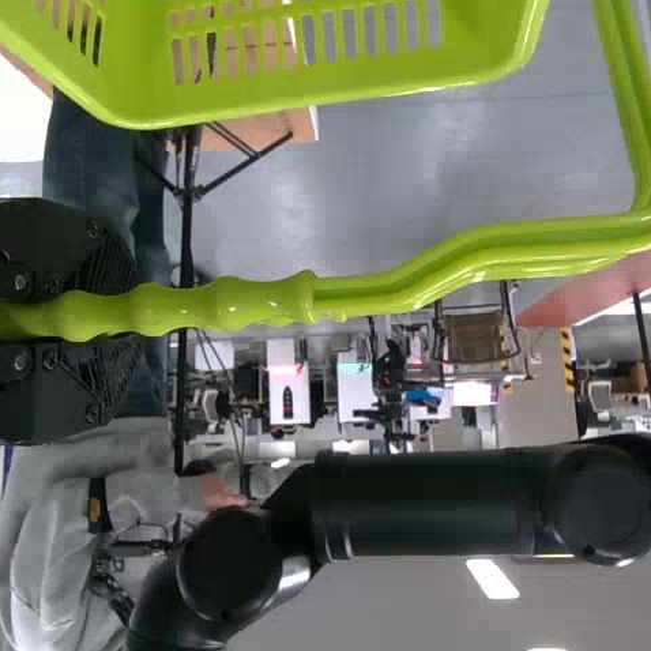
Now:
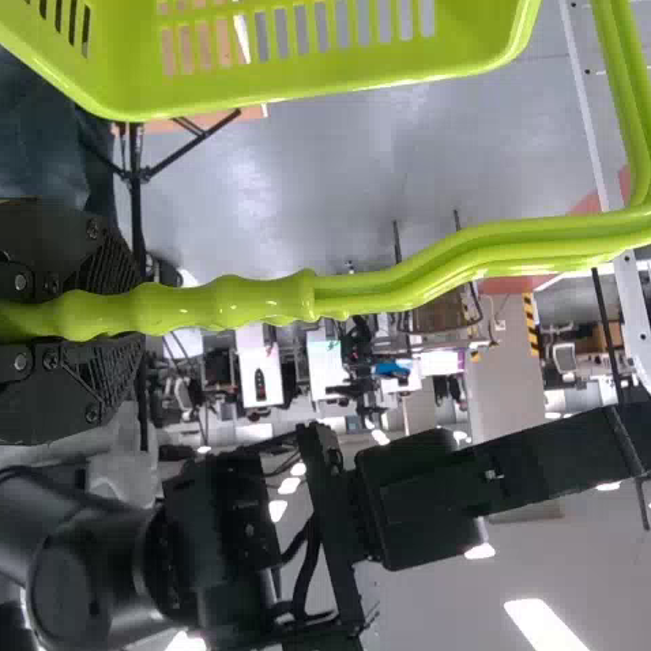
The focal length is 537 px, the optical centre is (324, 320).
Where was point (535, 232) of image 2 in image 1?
moved
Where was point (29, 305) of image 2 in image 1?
on the gripper
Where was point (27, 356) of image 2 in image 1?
on the gripper
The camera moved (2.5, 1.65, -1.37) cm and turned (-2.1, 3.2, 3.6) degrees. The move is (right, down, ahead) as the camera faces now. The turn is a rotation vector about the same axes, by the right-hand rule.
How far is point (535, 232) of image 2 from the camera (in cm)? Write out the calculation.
In image 1: it moved, so can't triangulate
Estimated depth ≈ 14.6 cm
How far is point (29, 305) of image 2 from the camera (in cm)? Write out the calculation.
In image 1: it moves with the camera, so can't triangulate
Estimated depth ≈ 15.2 cm
